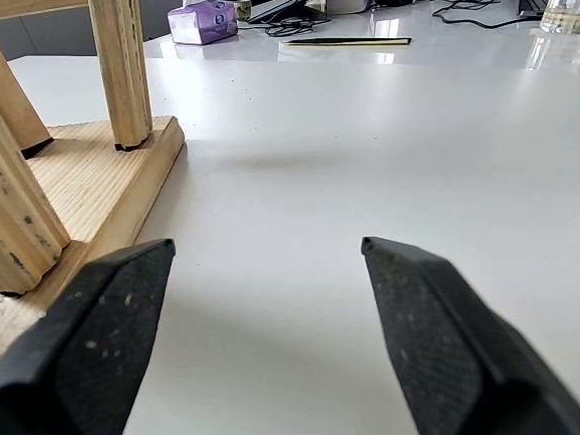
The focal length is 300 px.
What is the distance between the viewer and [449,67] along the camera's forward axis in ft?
1.31

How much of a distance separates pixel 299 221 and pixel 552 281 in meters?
0.13

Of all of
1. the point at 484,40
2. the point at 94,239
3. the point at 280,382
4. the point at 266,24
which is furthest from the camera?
the point at 266,24

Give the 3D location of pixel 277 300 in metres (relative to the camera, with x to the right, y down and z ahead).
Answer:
(-0.006, 0.041, 0.148)

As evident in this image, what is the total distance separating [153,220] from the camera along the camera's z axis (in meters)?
0.20

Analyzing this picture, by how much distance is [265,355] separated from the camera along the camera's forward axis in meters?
0.13

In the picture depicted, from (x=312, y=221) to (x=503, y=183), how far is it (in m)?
0.13

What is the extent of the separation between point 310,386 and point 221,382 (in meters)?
0.04

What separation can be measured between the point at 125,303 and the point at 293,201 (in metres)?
0.15

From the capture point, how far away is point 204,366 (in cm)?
12.5

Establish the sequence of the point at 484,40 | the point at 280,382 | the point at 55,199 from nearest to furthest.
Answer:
the point at 280,382 < the point at 55,199 < the point at 484,40

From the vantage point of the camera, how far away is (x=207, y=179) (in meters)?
0.24

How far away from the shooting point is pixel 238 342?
13.3 centimetres

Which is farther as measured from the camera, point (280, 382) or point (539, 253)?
point (539, 253)

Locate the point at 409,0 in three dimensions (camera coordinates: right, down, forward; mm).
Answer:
(311, -563, 830)

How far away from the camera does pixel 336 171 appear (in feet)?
0.77

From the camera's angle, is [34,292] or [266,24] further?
[266,24]

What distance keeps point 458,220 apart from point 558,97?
230 millimetres

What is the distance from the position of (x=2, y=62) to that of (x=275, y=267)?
259mm

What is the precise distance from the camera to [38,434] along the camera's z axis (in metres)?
0.05

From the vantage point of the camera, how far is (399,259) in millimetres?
79

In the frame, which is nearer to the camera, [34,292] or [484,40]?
[34,292]

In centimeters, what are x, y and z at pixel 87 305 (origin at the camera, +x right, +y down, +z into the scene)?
(-4.1, 1.8, 5.9)
